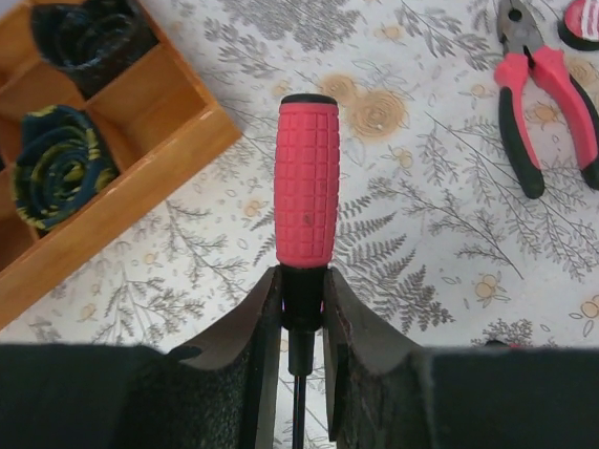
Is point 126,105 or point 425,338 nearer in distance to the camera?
point 425,338

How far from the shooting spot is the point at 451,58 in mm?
318

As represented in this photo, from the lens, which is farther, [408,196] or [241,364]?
[408,196]

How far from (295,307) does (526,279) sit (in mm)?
188

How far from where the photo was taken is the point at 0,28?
0.408 metres

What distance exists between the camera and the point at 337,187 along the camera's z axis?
137 millimetres

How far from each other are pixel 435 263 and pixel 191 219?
0.193 meters

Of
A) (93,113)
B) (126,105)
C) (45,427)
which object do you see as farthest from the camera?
(126,105)

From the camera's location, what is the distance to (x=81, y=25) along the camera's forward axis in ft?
1.168

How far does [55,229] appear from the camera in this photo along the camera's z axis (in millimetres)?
309

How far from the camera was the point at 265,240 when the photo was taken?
0.315m

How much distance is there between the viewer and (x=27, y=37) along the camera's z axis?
0.419m

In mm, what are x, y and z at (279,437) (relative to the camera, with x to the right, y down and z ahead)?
(-13, 141, 270)

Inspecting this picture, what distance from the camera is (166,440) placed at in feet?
0.111

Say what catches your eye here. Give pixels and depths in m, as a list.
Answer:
- pink-handled screwdriver [306,185]: 0.131 m
- small round pink disc [597,17]: 0.285 m

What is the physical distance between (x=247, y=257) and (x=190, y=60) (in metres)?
0.206

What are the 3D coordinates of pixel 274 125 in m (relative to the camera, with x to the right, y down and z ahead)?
(-0.021, -0.083, 0.343)

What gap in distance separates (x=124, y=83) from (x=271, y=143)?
133 millimetres
